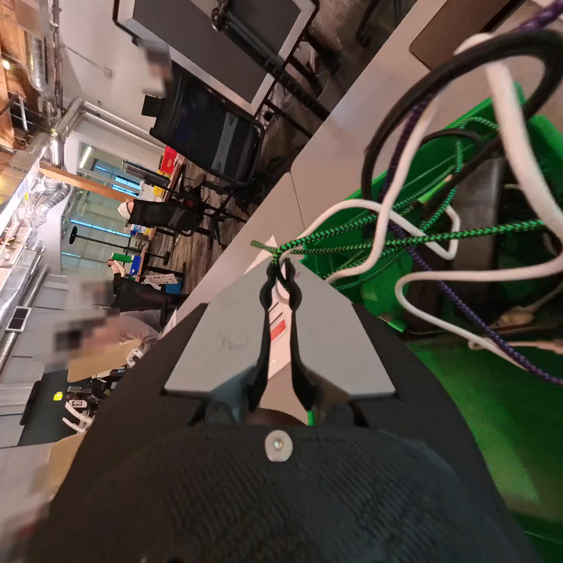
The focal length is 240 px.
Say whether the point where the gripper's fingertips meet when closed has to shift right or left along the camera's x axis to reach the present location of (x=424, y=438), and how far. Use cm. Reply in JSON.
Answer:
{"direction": "right", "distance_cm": 3.3}

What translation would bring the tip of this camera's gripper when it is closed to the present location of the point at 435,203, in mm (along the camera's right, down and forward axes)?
(108, -39, 13)

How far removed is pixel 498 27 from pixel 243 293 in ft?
1.392

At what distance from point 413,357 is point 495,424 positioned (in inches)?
7.92

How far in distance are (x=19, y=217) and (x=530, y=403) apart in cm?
753.5

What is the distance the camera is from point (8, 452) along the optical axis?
15.260ft

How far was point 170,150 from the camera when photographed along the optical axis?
2.374m

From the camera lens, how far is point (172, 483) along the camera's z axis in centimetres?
4.4

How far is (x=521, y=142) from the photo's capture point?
0.257 feet

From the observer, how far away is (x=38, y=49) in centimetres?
366.5

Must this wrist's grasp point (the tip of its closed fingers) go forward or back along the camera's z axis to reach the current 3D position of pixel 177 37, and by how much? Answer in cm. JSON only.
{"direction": "forward", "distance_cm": 32.3}

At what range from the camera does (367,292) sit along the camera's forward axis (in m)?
0.310

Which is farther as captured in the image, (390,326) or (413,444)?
(390,326)

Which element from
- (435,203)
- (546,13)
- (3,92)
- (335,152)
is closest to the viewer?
(546,13)

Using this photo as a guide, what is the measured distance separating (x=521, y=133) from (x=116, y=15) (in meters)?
0.696

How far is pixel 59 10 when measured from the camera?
389.7 cm

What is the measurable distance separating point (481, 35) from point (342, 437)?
12.6 cm

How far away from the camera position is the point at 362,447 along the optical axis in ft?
0.163

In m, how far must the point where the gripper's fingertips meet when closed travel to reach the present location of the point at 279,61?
0.605

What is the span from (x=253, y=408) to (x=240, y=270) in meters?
0.593

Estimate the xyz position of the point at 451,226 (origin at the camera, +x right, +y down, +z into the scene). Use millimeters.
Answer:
(125, -41, 174)

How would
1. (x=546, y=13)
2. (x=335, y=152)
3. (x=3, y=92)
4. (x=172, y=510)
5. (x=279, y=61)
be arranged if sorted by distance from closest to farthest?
(x=172, y=510) → (x=546, y=13) → (x=335, y=152) → (x=279, y=61) → (x=3, y=92)

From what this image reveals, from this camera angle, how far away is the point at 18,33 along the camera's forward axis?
12.249 feet

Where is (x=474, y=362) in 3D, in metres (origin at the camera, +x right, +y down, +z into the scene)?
(0.172, 0.072, 0.211)

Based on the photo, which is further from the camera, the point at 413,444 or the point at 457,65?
the point at 457,65

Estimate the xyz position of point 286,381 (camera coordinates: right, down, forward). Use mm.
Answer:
(8, 174, 410)
